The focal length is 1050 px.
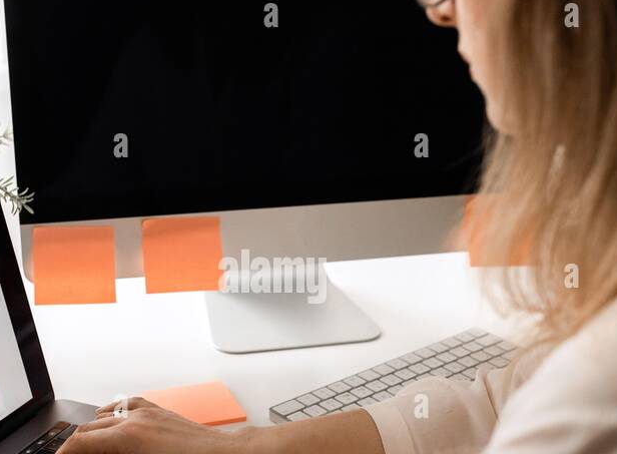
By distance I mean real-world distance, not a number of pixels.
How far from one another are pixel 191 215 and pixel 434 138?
291 mm

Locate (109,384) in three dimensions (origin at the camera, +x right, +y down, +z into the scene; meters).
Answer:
(-0.21, 0.16, 1.07)

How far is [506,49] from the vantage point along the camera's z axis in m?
0.62

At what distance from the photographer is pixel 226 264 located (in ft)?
3.84

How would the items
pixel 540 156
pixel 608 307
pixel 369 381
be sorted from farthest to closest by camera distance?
1. pixel 369 381
2. pixel 540 156
3. pixel 608 307

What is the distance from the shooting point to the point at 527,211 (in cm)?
70

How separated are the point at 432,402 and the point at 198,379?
0.28 m

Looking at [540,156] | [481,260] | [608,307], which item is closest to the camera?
[608,307]

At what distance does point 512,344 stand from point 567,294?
442 mm

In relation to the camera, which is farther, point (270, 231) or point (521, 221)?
point (270, 231)

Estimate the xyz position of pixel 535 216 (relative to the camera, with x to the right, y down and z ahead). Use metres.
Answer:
(0.15, -0.01, 0.69)

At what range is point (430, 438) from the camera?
88cm

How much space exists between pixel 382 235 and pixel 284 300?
0.15 metres

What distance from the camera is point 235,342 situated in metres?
1.17

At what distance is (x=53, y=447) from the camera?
0.91 meters

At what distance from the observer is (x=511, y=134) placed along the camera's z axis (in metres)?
0.69

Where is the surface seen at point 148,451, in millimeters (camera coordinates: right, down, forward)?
(-129, 180, 831)

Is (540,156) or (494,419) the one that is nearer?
(540,156)

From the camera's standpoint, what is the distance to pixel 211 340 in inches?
46.5

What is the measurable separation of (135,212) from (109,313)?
207 mm

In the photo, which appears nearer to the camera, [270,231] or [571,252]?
[571,252]

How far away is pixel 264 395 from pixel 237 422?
65mm

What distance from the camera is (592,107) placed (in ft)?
1.95
